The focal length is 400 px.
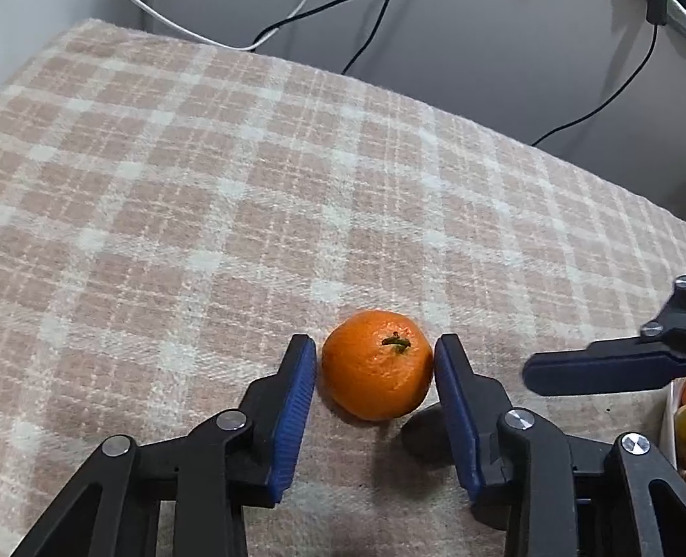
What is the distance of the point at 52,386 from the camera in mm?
100

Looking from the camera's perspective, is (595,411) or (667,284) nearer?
(595,411)

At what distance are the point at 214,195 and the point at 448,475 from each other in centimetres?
14.4

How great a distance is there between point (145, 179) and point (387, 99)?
156mm

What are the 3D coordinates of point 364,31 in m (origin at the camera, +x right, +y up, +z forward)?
(0.018, 0.246, 0.337)

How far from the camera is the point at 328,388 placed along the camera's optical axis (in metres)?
0.125

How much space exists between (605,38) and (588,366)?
40.1 cm

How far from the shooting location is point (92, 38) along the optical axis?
18.3 cm

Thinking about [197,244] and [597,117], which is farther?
[597,117]

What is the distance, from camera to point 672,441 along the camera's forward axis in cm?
12.2

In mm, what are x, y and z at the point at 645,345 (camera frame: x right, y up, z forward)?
(96, -24, 98)

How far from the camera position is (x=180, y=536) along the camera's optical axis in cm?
5.2

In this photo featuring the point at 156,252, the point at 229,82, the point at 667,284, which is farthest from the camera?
the point at 667,284

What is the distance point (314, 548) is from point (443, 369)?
2.75 inches

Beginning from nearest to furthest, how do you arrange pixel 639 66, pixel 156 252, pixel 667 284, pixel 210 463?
pixel 210 463, pixel 156 252, pixel 667 284, pixel 639 66

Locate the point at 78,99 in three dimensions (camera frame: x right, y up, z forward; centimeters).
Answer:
(-14.3, 9.0, 15.9)

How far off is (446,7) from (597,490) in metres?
0.397

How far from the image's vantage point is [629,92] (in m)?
0.350

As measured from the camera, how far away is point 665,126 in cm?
38.0

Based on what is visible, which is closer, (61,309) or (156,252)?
(61,309)

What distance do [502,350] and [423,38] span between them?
327 millimetres

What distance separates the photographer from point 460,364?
0.103 m

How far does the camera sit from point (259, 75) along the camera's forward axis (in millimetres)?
208
